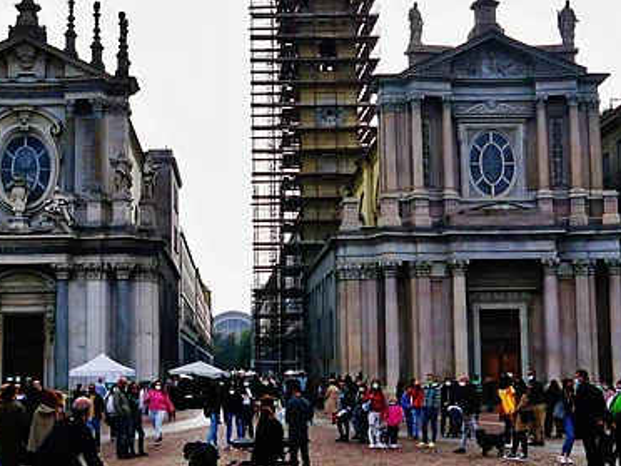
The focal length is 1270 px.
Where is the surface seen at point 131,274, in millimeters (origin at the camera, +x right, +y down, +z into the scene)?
(-7798, 1814, 54960)

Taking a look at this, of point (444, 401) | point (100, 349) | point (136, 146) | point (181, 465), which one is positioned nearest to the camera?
point (181, 465)

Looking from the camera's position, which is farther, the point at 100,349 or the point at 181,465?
the point at 100,349

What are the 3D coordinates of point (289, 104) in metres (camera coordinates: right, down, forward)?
(-1.32, -8.07, 79.65)

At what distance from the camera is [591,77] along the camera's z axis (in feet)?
191

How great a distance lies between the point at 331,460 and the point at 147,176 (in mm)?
28765

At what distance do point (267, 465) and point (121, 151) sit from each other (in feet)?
108

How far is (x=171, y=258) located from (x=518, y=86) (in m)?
23.7

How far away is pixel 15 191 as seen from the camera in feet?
180

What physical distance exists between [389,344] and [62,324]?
14.3 m

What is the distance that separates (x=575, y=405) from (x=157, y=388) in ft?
55.5

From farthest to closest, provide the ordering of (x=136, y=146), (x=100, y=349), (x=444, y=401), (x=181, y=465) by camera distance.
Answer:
(x=136, y=146) > (x=100, y=349) > (x=444, y=401) > (x=181, y=465)

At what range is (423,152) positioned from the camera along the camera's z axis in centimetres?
5762

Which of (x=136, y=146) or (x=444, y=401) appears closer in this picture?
(x=444, y=401)

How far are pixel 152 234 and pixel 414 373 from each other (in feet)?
42.7

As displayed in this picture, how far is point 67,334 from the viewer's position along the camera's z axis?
54.4m

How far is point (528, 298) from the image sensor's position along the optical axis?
58202mm

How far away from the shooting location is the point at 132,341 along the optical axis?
2155 inches

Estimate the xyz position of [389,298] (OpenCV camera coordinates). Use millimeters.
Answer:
(3474, 2858, 56353)

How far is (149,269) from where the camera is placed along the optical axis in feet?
181

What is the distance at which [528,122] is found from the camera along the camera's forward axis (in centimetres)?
5865

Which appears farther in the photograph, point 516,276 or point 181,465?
point 516,276

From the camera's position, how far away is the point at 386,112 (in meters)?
57.7
